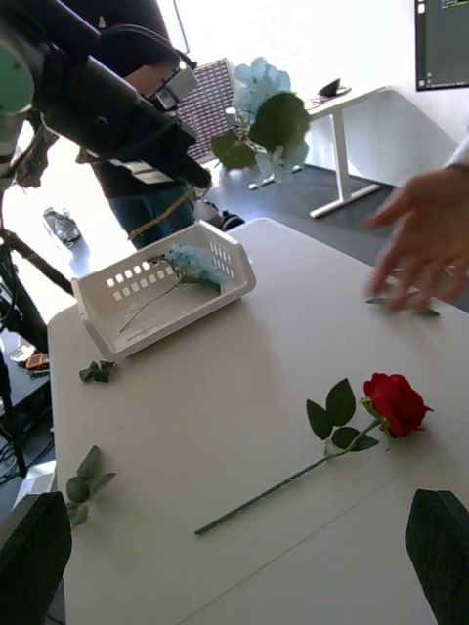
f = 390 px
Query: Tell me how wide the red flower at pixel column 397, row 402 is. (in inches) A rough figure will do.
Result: 2 inches
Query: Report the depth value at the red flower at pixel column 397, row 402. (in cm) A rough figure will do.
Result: 49 centimeters
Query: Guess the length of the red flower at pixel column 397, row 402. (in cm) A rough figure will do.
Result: 9 centimeters
